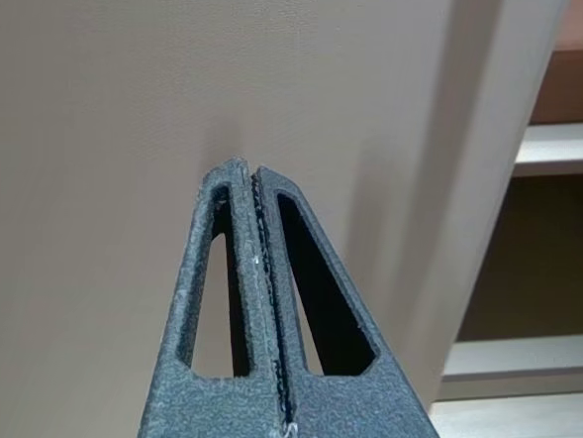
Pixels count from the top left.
Prompt: What is the distance between the camera and pixel x=493, y=149?
Response: Around 516 mm

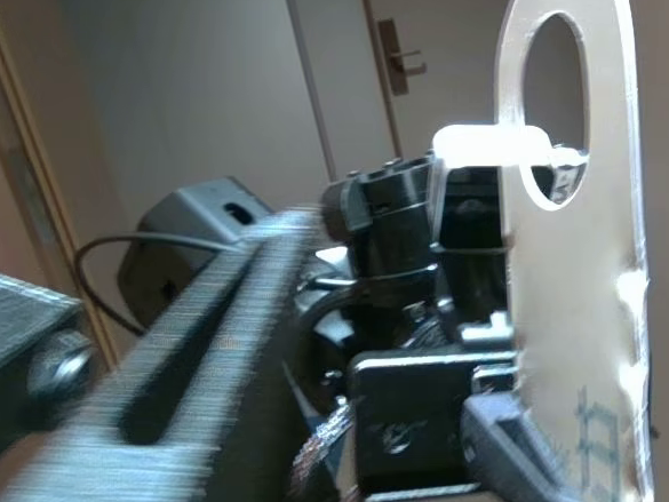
Prompt: What is the distance between the camera and pixel x=517, y=488?
Response: Around 200 mm

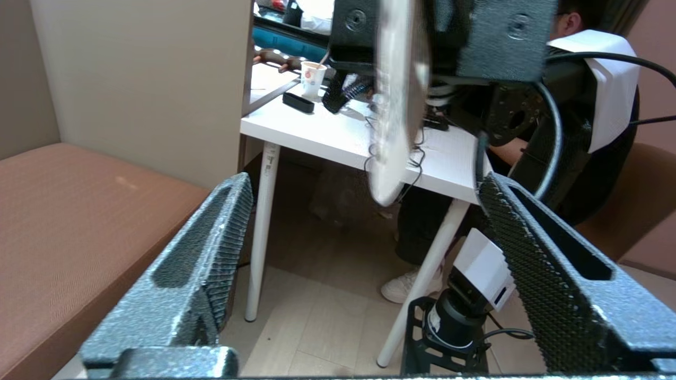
Prompt: What is the distance between the camera and pixel x=22, y=118?
Response: Around 800 mm

